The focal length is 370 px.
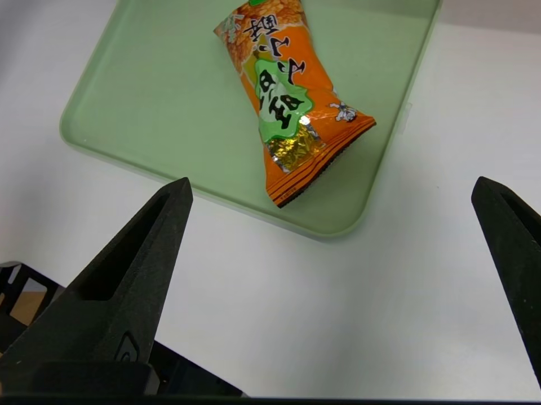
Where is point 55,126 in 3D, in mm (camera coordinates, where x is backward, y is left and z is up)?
(-475, 266, 95)

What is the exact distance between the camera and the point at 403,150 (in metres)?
0.308

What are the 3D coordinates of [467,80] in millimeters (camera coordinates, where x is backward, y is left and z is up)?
(-303, -171, 106)

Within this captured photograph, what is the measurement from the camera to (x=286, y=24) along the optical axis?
0.322 metres

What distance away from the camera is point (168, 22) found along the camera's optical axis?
44.8 cm

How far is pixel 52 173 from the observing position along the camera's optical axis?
456 millimetres

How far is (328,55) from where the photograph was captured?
14.05 inches

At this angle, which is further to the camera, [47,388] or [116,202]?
[116,202]

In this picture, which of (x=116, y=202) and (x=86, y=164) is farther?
(x=86, y=164)

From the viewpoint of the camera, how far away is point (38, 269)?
1.397 ft

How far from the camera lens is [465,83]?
303 millimetres

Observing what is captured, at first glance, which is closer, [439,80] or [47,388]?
[47,388]

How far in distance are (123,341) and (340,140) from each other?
0.782ft

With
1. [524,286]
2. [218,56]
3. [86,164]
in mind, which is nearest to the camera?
[524,286]

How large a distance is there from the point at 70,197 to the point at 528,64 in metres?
0.479

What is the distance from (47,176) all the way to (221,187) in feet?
0.785

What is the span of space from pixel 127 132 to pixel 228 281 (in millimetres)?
215

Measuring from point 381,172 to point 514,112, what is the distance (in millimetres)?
117

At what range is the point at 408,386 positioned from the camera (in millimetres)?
262

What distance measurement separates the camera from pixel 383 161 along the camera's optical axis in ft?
1.019

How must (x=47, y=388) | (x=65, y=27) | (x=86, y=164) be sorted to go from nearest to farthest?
1. (x=47, y=388)
2. (x=86, y=164)
3. (x=65, y=27)

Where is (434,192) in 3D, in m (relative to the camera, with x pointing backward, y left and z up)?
(-0.290, -0.135, 0.009)

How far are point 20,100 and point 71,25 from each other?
0.405 ft
